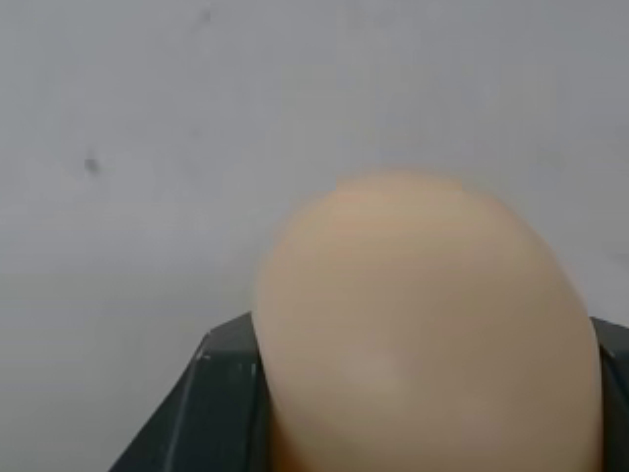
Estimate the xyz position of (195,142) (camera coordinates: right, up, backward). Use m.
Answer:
(-0.019, 0.015, -0.127)

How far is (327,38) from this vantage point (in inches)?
5.44

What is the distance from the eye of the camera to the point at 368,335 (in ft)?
0.235

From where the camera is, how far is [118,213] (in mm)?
120

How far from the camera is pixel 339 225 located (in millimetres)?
80

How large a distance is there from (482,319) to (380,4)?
8.6 cm

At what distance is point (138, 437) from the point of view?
2.72 inches

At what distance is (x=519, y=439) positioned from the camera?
0.223 feet

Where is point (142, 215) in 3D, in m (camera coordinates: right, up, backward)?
(-0.026, 0.003, -0.120)

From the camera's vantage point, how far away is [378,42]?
13.8 centimetres

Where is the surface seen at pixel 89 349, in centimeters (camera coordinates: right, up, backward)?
(-3.1, -1.6, -10.7)

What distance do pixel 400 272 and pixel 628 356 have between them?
2.5cm

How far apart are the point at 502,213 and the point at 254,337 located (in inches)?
1.15

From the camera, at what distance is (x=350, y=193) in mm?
83

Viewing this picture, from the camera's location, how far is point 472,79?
135mm

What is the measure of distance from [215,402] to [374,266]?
0.065 feet

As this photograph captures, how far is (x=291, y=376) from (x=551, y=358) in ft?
0.080

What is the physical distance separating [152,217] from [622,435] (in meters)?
0.076
